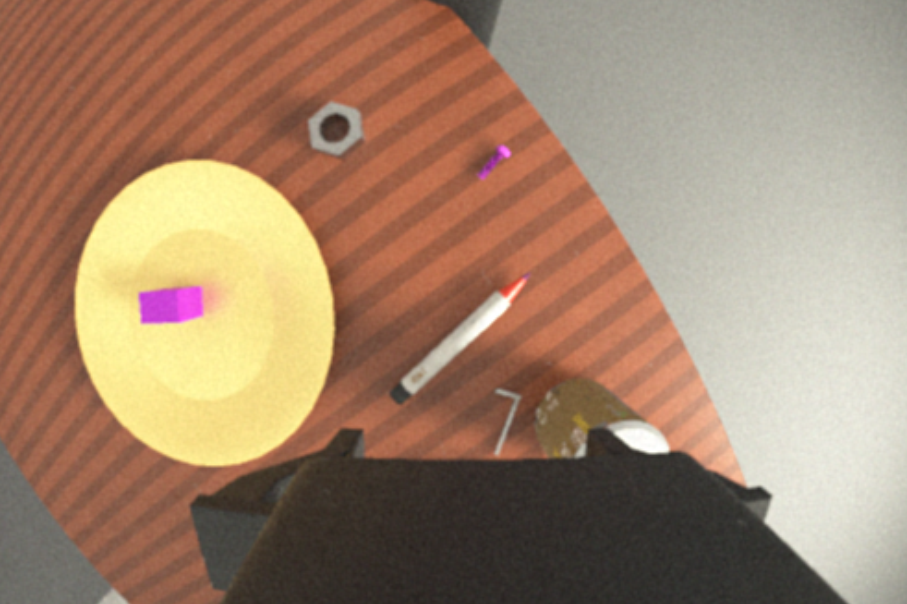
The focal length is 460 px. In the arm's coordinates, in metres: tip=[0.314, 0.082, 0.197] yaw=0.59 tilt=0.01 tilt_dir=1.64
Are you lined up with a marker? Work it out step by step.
Marker: pixel (455, 342)
Where the gripper would land: (451, 328)
Error right in the picture ≈ 0.003 m
Error up in the picture ≈ -0.008 m
Picture right, in the arm's axes = (cos(yaw), sin(yaw)) = (cos(0.59), sin(0.59)) = (0.831, 0.556)
Picture up, in the arm's axes = (-sin(yaw), cos(yaw)) = (-0.556, 0.831)
Move = error right × picture right + error up × picture up = 0.003 × (0.831, 0.556) + (-0.008) × (-0.556, 0.831) = (0.007, -0.005) m
New position = tip + move = (0.314, 0.082) + (0.007, -0.005) = (0.321, 0.077) m
Length of the move = √(0.007² + (-0.005)²) = 0.009 m
Lined up (within 0.02 m)? 0.009 < 0.02, so yes
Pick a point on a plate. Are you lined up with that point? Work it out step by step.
Plate: pixel (242, 329)
Where the gripper would land: (451, 328)
Error right in the picture ≈ -0.173 m
Error up in the picture ≈ -0.001 m
Picture right, in the arm's axes = (cos(yaw), sin(yaw)) = (cos(0.59), sin(0.59)) = (0.831, 0.556)
Picture up, in the arm's axes = (-sin(yaw), cos(yaw)) = (-0.556, 0.831)
Move = error right × picture right + error up × picture up = -0.173 × (0.831, 0.556) + (-0.001) × (-0.556, 0.831) = (-0.143, -0.097) m
New position = tip + move = (0.314, 0.082) + (-0.143, -0.097) = (0.171, -0.015) m
Length of the move = √((-0.143)² + (-0.097)²) = 0.173 m
Lined up (within 0.02 m)? 0.173 ≥ 0.02, so no
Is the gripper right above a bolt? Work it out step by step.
Bolt: pixel (494, 161)
Where the gripper would land: (451, 328)
Error right in the picture ≈ 0.031 m
Error up in the picture ≈ 0.132 m
Picture right, in the arm's axes = (cos(yaw), sin(yaw)) = (cos(0.59), sin(0.59)) = (0.831, 0.556)
Picture up, in the arm's axes = (-sin(yaw), cos(yaw)) = (-0.556, 0.831)
Move = error right × picture right + error up × picture up = 0.031 × (0.831, 0.556) + 0.132 × (-0.556, 0.831) = (-0.048, 0.127) m
New position = tip + move = (0.314, 0.082) + (-0.048, 0.127) = (0.266, 0.209) m
Length of the move = √((-0.048)² + 0.127²) = 0.136 m
Lined up (within 0.02 m)? 0.136 ≥ 0.02, so no
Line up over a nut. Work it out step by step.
Nut: pixel (333, 117)
Where the gripper would land: (451, 328)
Error right in the picture ≈ -0.094 m
Error up in the picture ≈ 0.167 m
Picture right, in the arm's axes = (cos(yaw), sin(yaw)) = (cos(0.59), sin(0.59)) = (0.831, 0.556)
Picture up, in the arm's axes = (-sin(yaw), cos(yaw)) = (-0.556, 0.831)
Move = error right × picture right + error up × picture up = -0.094 × (0.831, 0.556) + 0.167 × (-0.556, 0.831) = (-0.171, 0.087) m
New position = tip + move = (0.314, 0.082) + (-0.171, 0.087) = (0.143, 0.169) m
Length of the move = √((-0.171)² + 0.087²) = 0.192 m
Lined up to begin with (within 0.02 m)? 0.192 ≥ 0.02, so no
